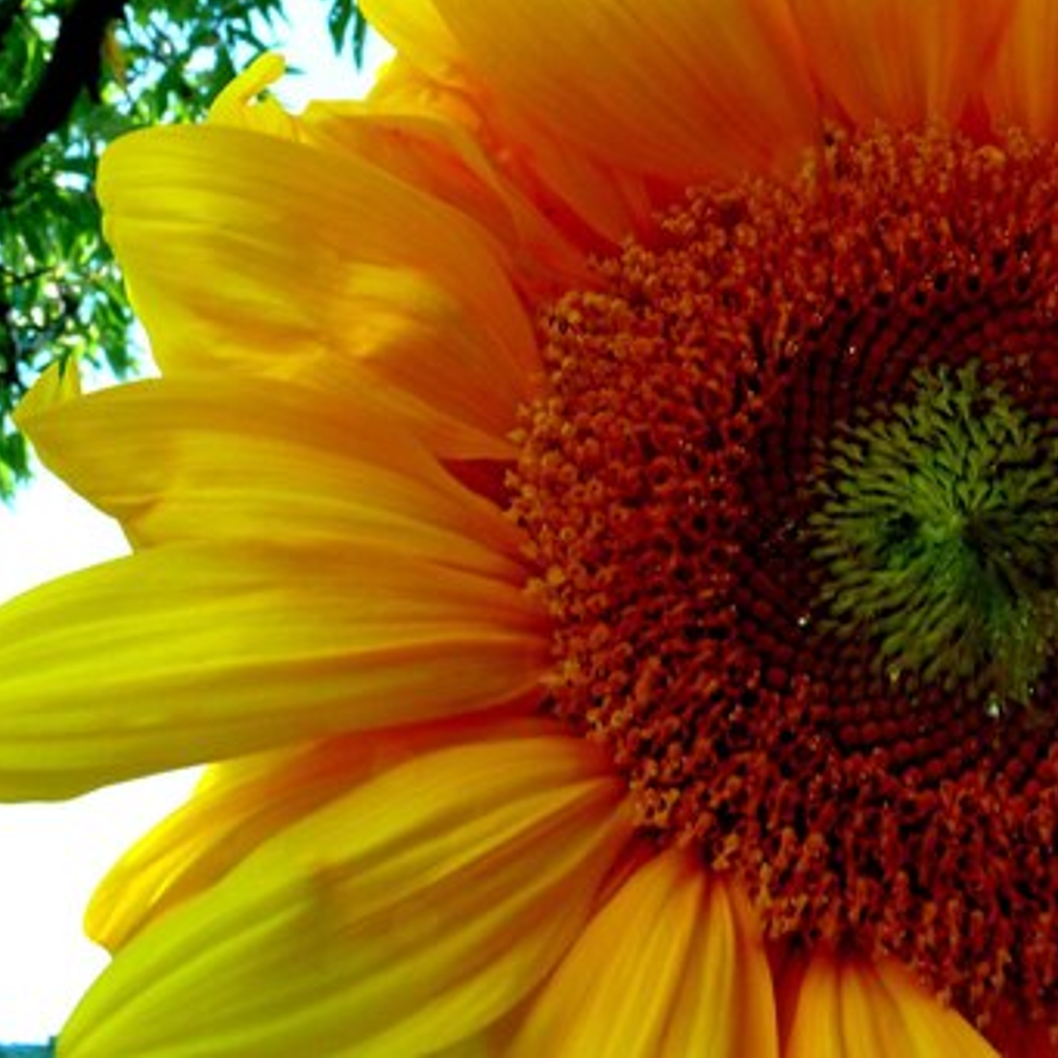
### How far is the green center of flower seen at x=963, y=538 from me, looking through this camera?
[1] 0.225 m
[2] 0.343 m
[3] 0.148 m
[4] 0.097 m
2

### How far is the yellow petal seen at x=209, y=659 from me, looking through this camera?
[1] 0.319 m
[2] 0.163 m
1

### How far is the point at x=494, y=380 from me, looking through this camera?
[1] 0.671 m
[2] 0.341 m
2

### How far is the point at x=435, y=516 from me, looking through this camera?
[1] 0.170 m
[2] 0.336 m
2

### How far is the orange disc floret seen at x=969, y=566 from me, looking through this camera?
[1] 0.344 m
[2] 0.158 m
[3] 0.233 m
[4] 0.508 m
1

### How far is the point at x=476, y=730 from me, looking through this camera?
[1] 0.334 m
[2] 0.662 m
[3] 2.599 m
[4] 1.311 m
1

